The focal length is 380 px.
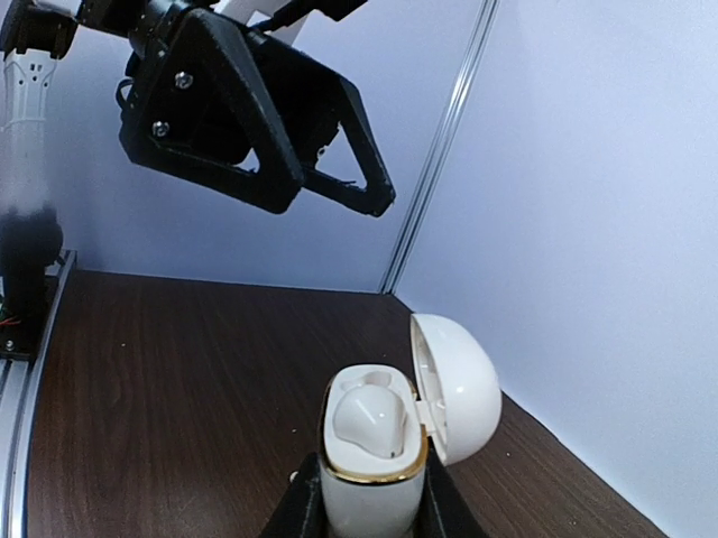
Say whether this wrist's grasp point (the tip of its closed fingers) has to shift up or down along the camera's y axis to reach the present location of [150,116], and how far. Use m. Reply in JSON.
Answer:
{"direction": "up", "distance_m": 0.112}

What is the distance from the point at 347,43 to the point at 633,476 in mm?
921

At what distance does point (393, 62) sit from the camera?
0.717 m

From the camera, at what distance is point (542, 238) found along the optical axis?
648 mm

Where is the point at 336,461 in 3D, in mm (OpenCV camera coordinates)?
(-5, 37, 65)

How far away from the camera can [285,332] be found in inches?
23.90

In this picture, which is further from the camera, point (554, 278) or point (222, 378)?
point (554, 278)

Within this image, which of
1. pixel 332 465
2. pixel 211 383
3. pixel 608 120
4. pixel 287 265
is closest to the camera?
pixel 332 465

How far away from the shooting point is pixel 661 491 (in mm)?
392

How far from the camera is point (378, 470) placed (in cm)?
6.3

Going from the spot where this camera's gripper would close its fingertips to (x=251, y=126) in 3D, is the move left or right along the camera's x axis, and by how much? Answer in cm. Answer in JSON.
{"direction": "left", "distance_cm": 3.8}

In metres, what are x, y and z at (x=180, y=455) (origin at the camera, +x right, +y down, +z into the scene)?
(-0.180, 0.185, 0.311)

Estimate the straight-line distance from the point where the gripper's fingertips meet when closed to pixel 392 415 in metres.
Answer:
0.034

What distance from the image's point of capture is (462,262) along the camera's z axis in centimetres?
80.0

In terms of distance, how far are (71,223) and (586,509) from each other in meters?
0.931

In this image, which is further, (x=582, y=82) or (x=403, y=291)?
(x=403, y=291)

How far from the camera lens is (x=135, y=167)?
55.9 centimetres

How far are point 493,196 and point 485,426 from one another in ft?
2.405

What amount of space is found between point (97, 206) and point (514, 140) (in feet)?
2.648

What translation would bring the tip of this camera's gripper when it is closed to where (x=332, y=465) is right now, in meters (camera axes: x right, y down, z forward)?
(-0.008, -0.017, -0.027)

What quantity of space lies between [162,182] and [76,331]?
1.005 feet

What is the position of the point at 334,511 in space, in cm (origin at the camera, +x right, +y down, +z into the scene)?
(-0.6, 4.8, 6.4)

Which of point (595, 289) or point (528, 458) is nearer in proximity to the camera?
point (528, 458)

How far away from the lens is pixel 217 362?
0.469 meters

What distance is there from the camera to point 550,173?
2.105 ft

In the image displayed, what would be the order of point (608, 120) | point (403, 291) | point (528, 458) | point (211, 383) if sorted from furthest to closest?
point (403, 291)
point (608, 120)
point (528, 458)
point (211, 383)

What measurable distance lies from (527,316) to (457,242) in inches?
9.33
